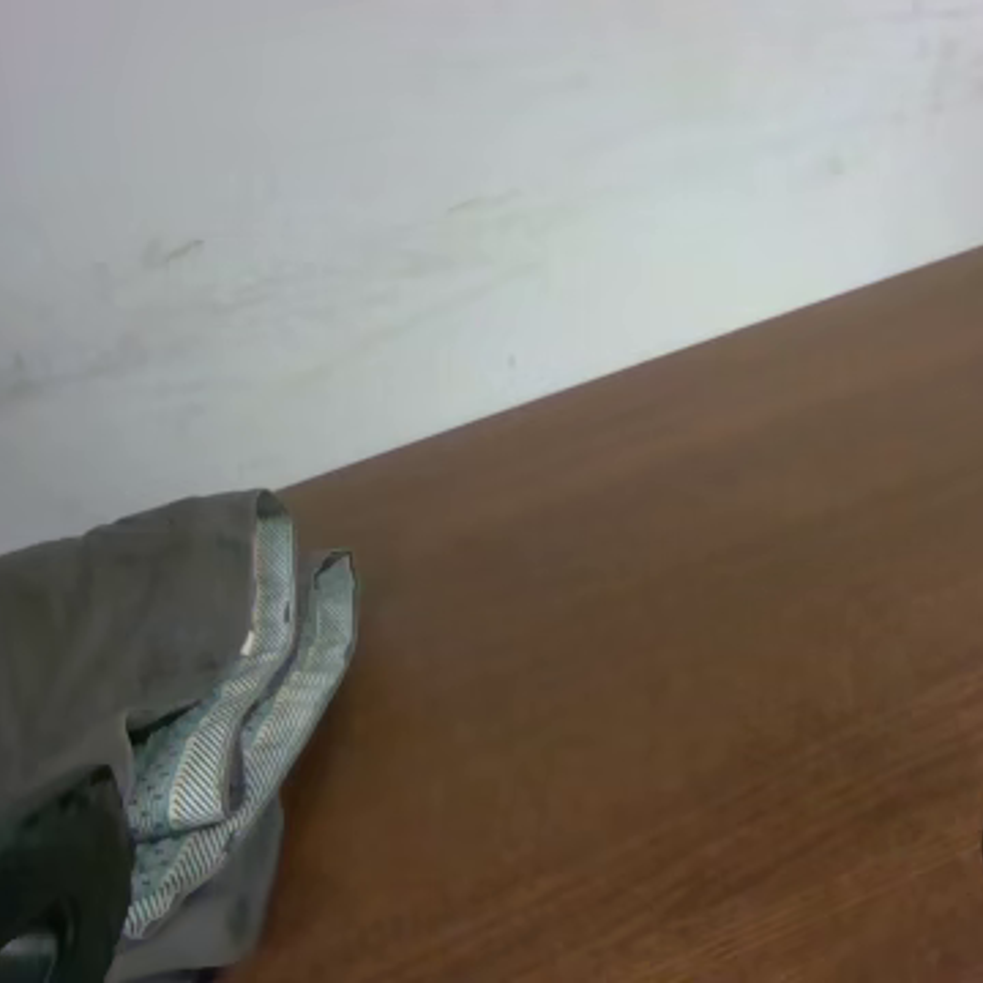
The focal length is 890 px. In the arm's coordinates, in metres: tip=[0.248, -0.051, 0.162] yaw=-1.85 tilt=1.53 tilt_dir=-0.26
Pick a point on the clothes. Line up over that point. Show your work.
Clothes: pixel (47, 681)
Where the gripper would land: below the picture
Offset right in the picture ≈ -0.263 m
Offset up in the picture ≈ 0.229 m
Picture right, in the arm's axes = (cos(yaw), sin(yaw)) = (cos(-1.85), sin(-1.85)) = (-0.276, -0.961)
Picture up, in the arm's axes = (-sin(yaw), cos(yaw)) = (0.961, -0.276)
Move = offset right × picture right + offset up × picture up = -0.263 × (-0.276, -0.961) + 0.229 × (0.961, -0.276) = (0.293, 0.190) m
Goal = tip + move = (0.248, -0.051) + (0.293, 0.190) = (0.541, 0.139) m
Length of the move = √(0.293² + 0.190²) = 0.349 m
Lined up before the move (within 0.02 m)? 0.349 ≥ 0.02, so no
